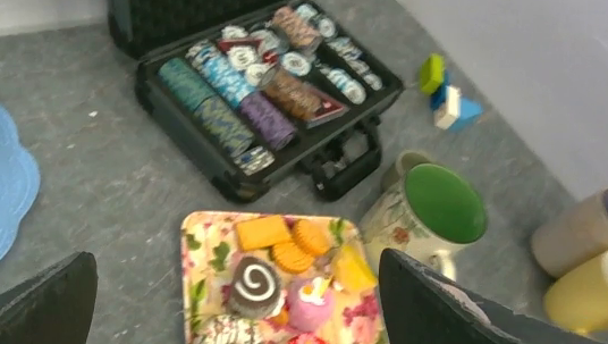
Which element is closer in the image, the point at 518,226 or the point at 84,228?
the point at 84,228

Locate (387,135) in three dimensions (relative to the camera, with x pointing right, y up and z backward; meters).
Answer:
(0.118, 0.052, -0.739)

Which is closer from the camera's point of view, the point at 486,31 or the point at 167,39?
the point at 167,39

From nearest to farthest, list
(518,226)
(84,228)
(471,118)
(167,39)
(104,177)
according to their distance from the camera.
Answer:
(84,228)
(104,177)
(167,39)
(518,226)
(471,118)

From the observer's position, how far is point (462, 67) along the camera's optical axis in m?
0.95

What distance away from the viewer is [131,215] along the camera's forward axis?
1.675ft

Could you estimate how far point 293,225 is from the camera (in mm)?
566

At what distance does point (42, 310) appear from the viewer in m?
0.10

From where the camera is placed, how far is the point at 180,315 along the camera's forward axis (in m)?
0.47

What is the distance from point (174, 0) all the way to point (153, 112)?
13.6 centimetres

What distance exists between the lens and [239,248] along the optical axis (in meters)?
0.53

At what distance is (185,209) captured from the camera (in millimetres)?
540

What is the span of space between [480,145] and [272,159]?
0.40 m

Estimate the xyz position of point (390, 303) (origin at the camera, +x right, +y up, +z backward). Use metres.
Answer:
(0.023, -0.036, -0.137)

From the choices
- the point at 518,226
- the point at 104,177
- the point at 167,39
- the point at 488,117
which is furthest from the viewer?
the point at 488,117

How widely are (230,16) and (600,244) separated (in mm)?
542

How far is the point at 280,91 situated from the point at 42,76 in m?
0.29

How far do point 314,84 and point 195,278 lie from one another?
31.0 cm

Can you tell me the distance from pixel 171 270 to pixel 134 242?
50 millimetres

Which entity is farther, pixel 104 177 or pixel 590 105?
pixel 590 105

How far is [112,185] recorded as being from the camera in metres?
0.52

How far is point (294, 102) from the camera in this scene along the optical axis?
23.58 inches

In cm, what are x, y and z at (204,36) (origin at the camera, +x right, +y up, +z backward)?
(-12.9, 17.4, -63.0)
